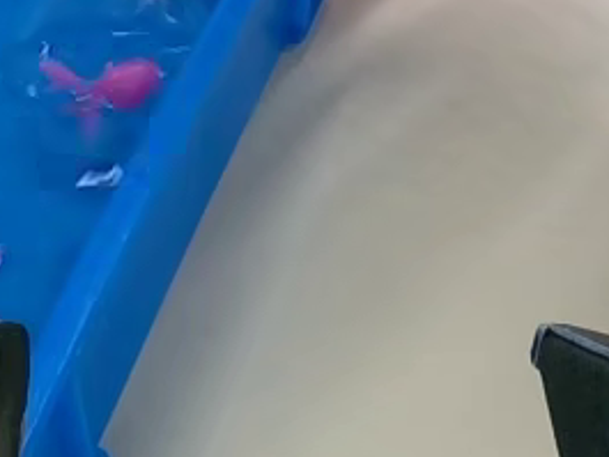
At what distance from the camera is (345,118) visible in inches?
14.23

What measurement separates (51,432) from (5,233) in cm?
10.5

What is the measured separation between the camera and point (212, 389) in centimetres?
27.3

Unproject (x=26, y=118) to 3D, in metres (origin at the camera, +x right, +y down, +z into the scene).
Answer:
(-0.098, -0.038, 0.318)

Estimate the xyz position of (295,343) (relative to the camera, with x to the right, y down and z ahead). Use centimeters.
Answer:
(-0.3, 3.7, 28.8)

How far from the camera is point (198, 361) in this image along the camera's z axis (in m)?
0.279

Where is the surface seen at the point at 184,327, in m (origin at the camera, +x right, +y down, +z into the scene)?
(-0.038, 0.032, 0.286)

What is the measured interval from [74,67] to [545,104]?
18.8cm

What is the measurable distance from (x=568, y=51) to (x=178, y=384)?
0.234 metres

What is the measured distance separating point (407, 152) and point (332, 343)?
9.5 centimetres

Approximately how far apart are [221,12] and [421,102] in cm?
12.4

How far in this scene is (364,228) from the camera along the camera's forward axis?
325 millimetres

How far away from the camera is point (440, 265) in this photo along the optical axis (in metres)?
0.317

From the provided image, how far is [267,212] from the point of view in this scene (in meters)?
0.324

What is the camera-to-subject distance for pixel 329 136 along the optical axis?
354mm

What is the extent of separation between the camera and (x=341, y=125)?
1.175 feet

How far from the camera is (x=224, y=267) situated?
11.99 inches
